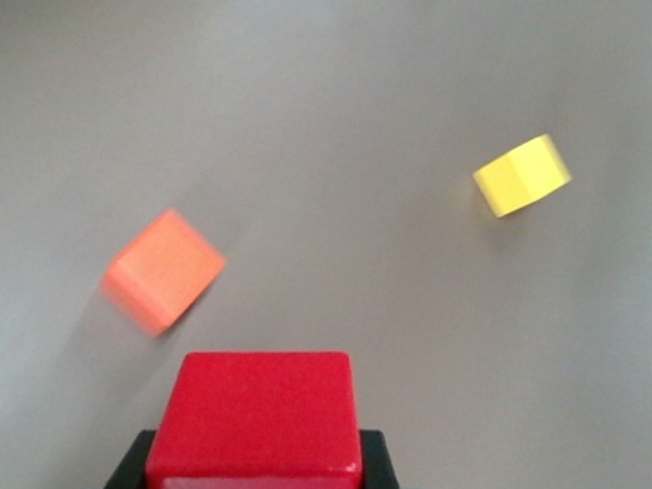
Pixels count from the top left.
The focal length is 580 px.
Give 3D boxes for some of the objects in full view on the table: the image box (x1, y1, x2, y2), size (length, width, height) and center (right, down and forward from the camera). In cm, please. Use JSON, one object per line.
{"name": "orange cube", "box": [101, 209, 225, 336], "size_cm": [6.0, 5.0, 4.3], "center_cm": [-10.5, 2.1, 35.4]}

